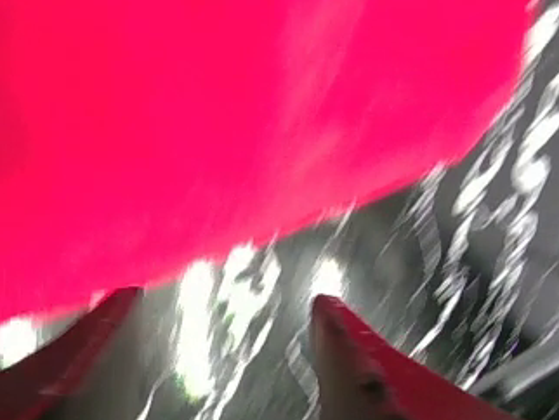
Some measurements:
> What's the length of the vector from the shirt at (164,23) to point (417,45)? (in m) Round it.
0.08 m
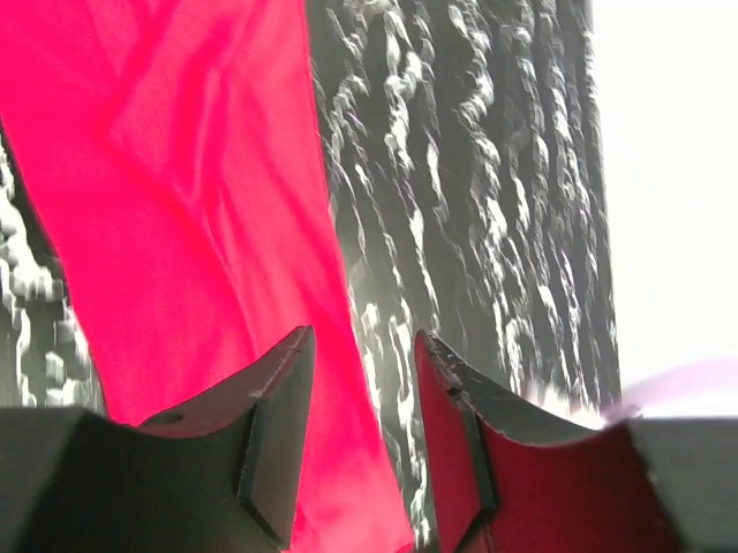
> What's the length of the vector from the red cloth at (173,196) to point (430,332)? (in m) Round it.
0.28 m
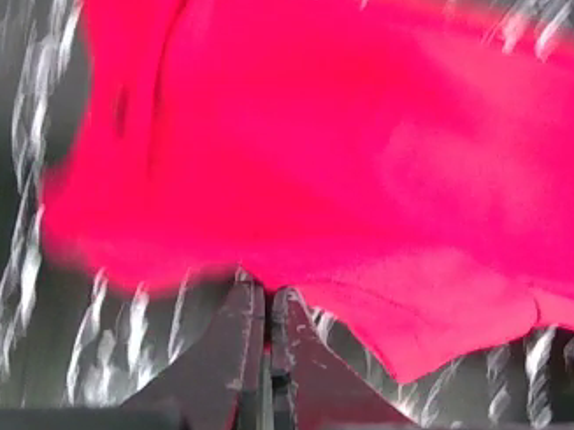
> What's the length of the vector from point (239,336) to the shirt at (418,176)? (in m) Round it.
0.42 m
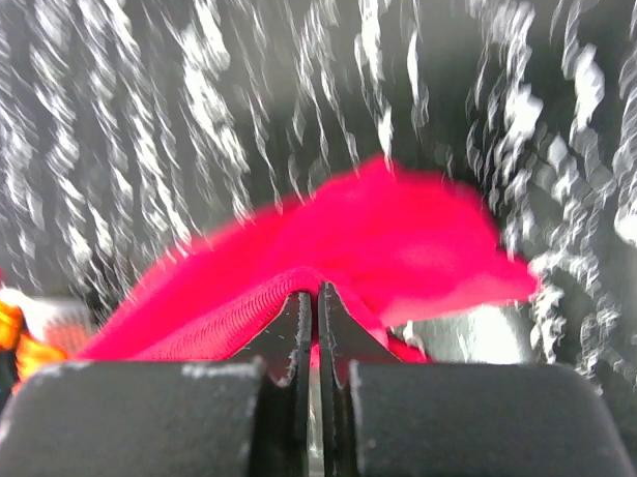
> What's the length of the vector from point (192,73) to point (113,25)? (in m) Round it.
0.15 m
